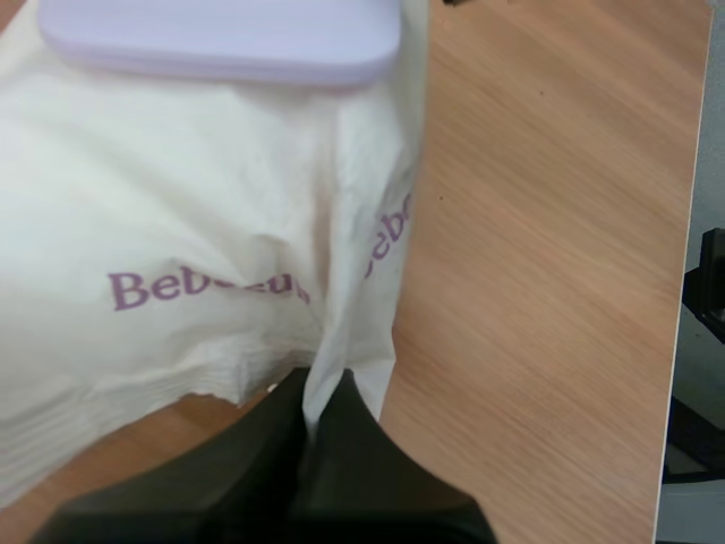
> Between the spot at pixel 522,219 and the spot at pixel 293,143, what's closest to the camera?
Of the spot at pixel 522,219 and the spot at pixel 293,143, the camera is closer to the spot at pixel 293,143.
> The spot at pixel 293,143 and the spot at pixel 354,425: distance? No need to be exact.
The distance separating the spot at pixel 293,143 and the spot at pixel 354,425 is roughly 2 in.
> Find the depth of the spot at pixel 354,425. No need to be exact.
In camera coordinates, the spot at pixel 354,425 has a depth of 3 in.
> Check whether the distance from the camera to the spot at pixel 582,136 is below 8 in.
No
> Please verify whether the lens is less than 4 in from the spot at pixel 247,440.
Yes
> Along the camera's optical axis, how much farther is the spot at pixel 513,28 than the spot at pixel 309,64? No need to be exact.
How much farther the spot at pixel 513,28 is than the spot at pixel 309,64 from the camera: 9 in.
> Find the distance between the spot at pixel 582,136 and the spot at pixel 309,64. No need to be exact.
The 3D distance between the spot at pixel 582,136 and the spot at pixel 309,64 comes to 10 in.
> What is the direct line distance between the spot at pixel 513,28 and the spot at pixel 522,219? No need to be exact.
The segment joining the spot at pixel 513,28 and the spot at pixel 522,219 has a length of 7 in.
